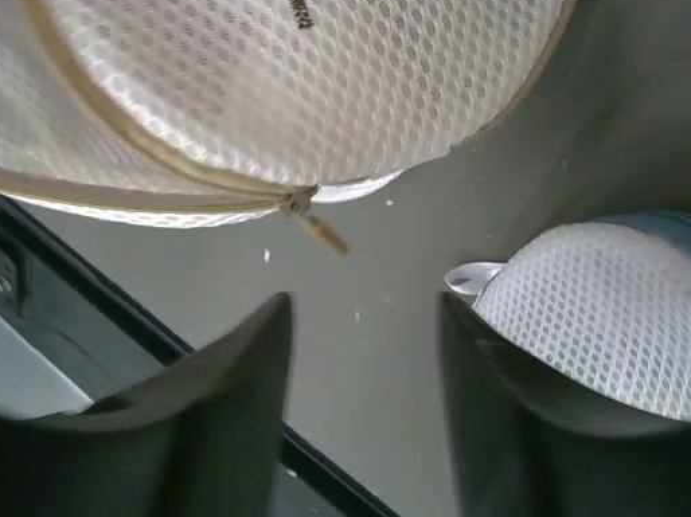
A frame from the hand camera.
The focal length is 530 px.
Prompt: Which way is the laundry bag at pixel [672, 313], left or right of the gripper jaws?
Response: right

